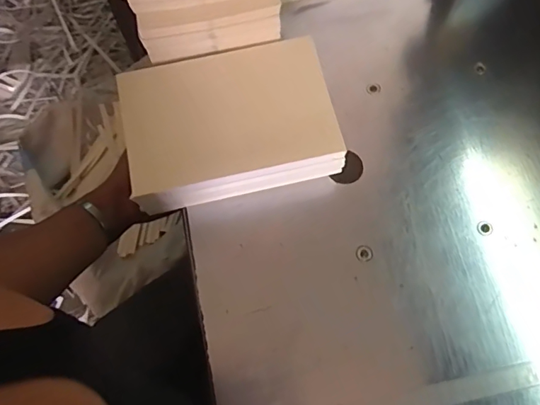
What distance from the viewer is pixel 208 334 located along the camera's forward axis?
0.481 metres

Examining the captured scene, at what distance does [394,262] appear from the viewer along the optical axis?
50.4 cm

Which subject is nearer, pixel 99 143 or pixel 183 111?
pixel 183 111

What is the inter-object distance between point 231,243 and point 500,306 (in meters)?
0.285

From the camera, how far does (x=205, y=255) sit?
0.509 m

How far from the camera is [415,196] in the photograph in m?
0.529

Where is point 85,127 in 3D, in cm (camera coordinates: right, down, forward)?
(-32.3, -13.0, 83.6)

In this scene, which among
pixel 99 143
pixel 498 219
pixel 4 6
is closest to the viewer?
pixel 498 219

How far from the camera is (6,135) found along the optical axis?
1378 millimetres

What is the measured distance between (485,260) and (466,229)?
0.037 metres

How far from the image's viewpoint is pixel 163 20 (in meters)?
0.496

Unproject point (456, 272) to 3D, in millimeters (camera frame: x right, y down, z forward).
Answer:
(193, 72, 496)

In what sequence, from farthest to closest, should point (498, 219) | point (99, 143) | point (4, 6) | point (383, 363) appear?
point (4, 6)
point (99, 143)
point (498, 219)
point (383, 363)

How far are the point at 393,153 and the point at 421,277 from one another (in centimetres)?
14.5

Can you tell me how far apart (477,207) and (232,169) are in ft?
0.885

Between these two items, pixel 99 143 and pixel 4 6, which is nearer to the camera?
pixel 99 143

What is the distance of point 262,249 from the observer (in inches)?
20.22

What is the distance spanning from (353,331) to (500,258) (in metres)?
0.174

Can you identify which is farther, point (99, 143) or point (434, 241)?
point (99, 143)

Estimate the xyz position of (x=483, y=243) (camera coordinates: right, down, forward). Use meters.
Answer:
(0.227, 0.044, 0.508)

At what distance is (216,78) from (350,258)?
0.788 feet

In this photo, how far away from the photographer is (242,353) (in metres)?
0.476

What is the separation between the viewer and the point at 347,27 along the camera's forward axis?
2.197 feet
